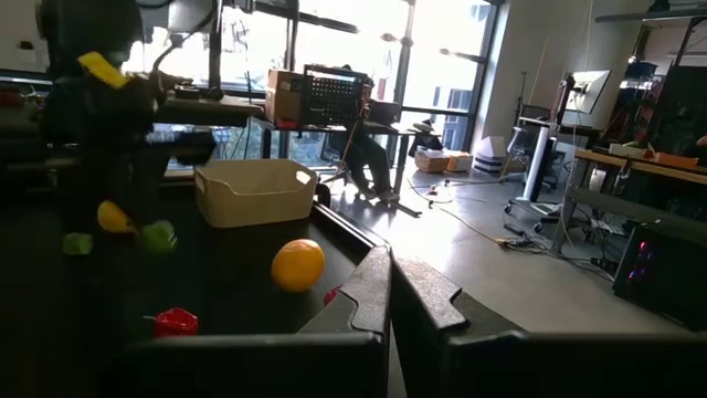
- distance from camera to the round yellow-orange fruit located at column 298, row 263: 398mm
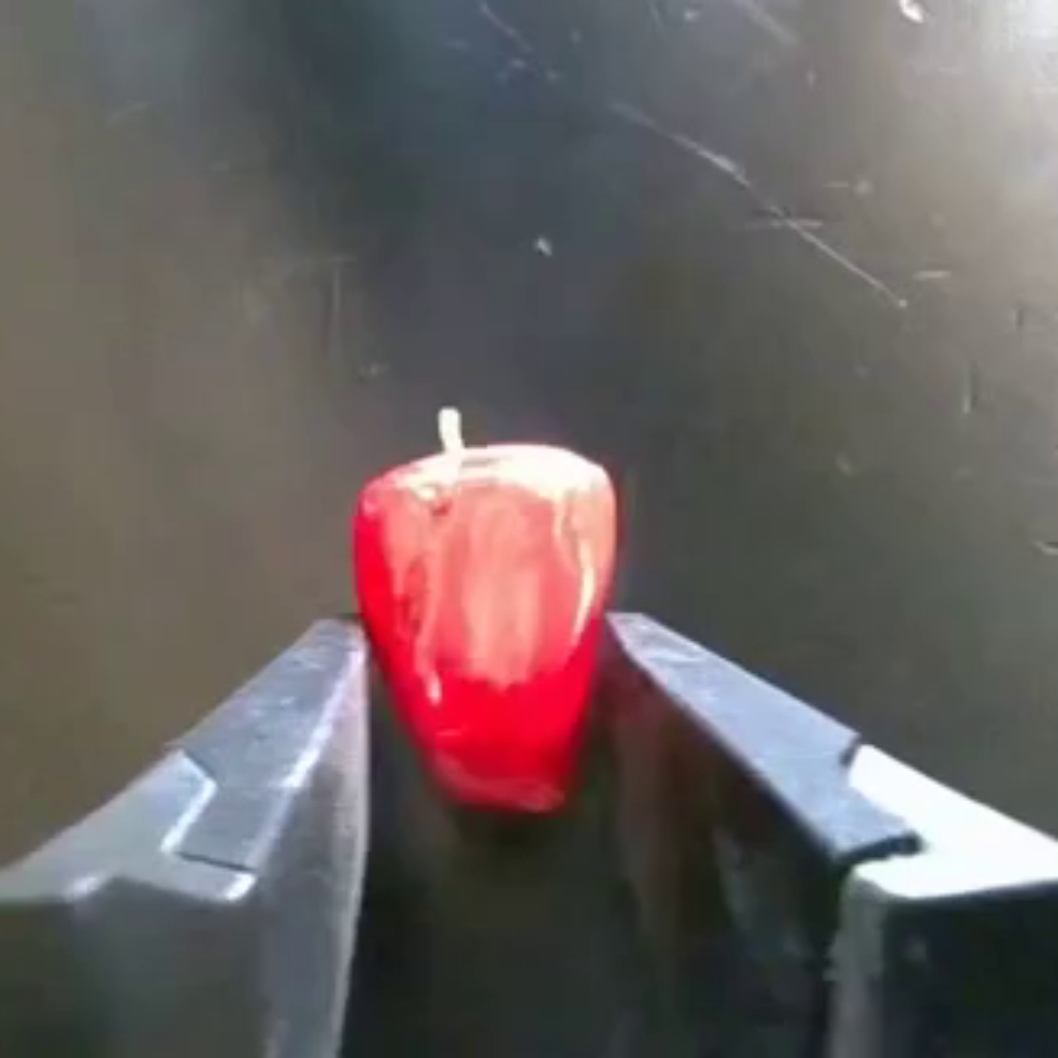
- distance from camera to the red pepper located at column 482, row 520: 98mm
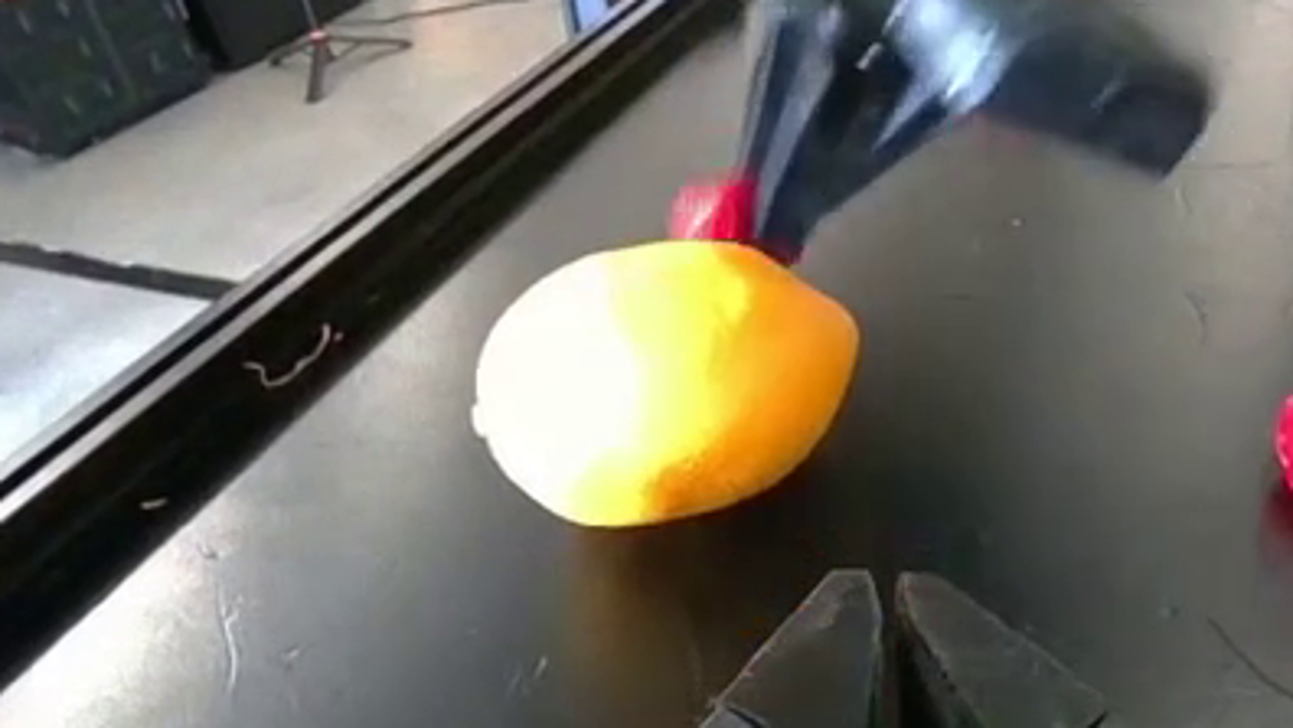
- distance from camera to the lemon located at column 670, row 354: 203mm
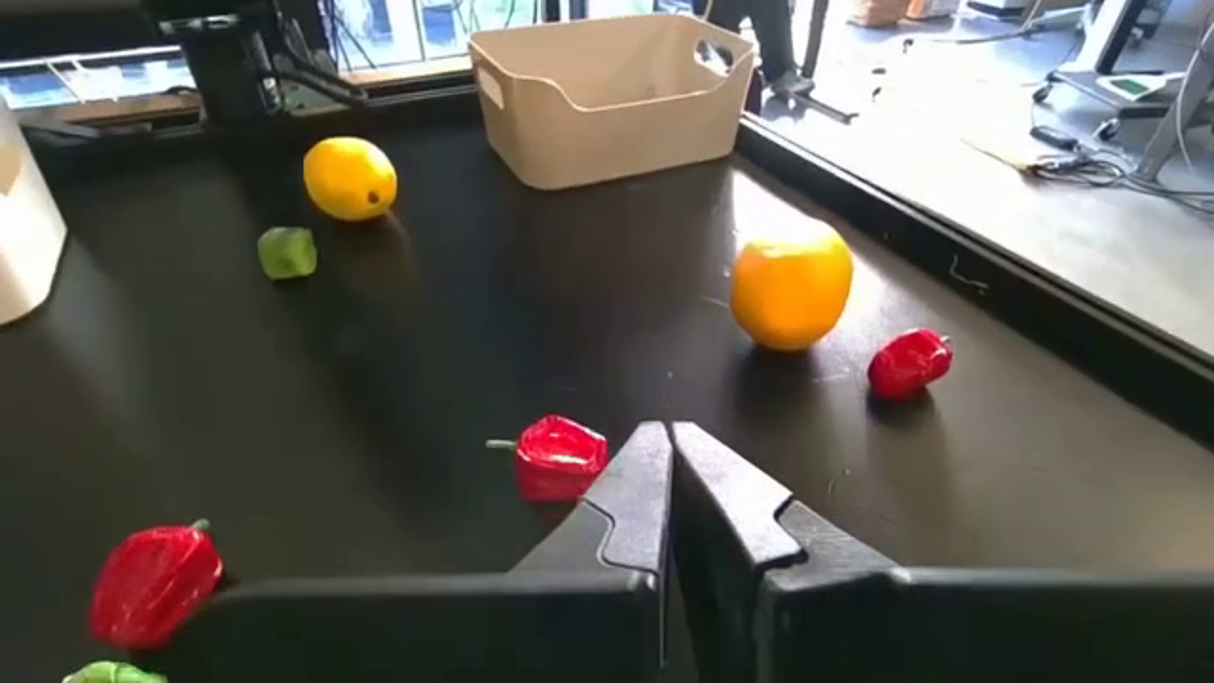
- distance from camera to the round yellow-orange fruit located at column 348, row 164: 378mm
